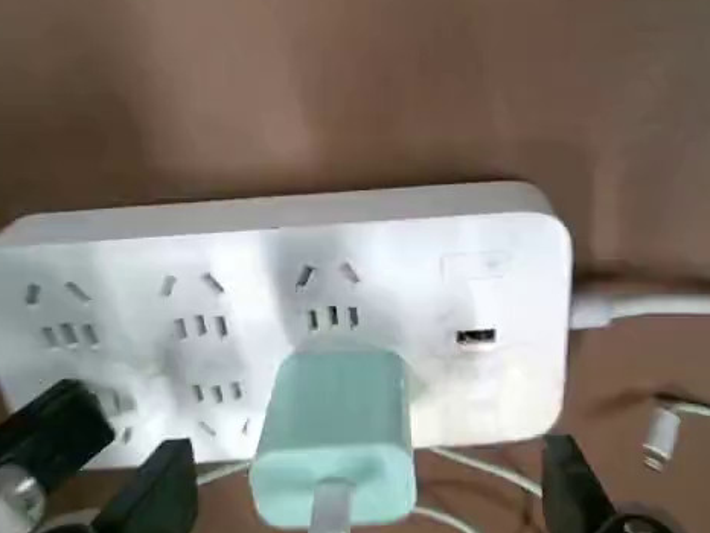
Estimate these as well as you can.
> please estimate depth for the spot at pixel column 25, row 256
7.0 inches
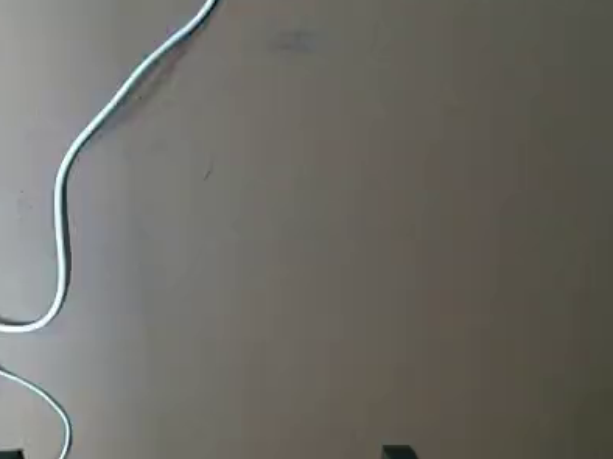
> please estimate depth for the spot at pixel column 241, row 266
24.5 inches
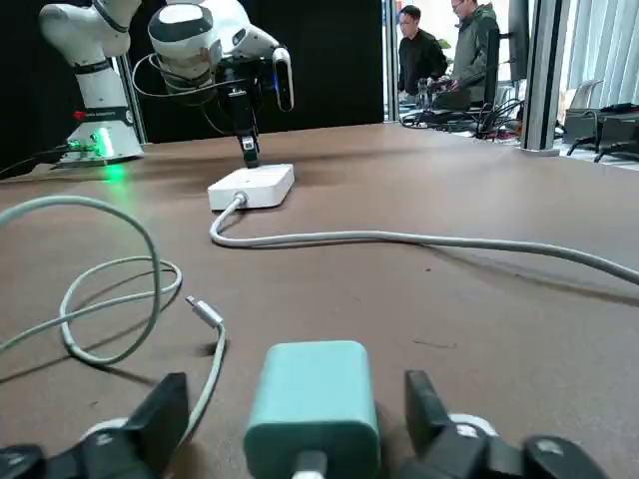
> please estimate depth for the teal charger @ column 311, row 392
5.0 inches
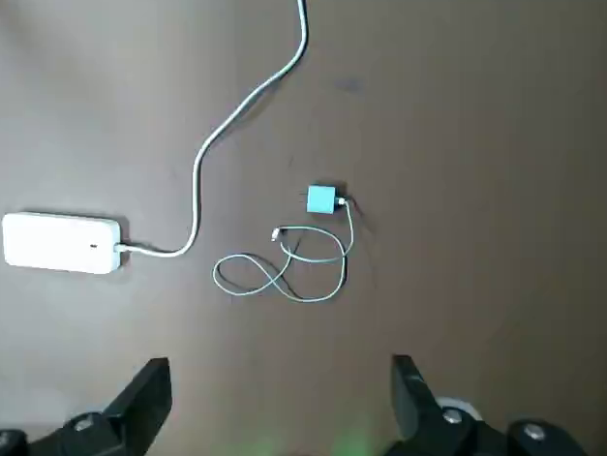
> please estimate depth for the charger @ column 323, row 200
23.3 inches
